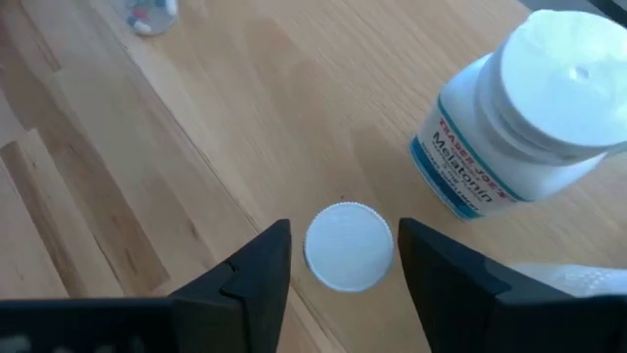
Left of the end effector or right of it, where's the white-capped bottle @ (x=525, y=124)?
right
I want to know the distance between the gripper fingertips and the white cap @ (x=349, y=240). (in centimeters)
1.5 centimeters
